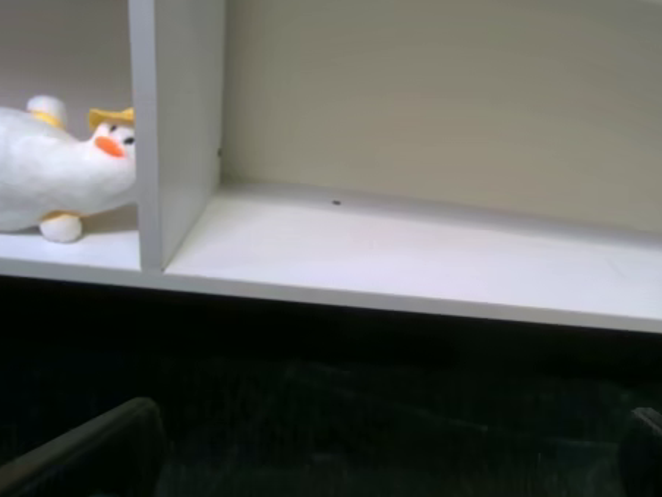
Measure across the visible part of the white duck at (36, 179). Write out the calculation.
Actual span: about 8.7 cm
Edge pixels: (36, 97), (36, 225)
Apparent span = 225 - 97 = 128 px
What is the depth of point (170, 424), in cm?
31.6
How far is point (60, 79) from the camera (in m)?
0.411
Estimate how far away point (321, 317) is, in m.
0.458
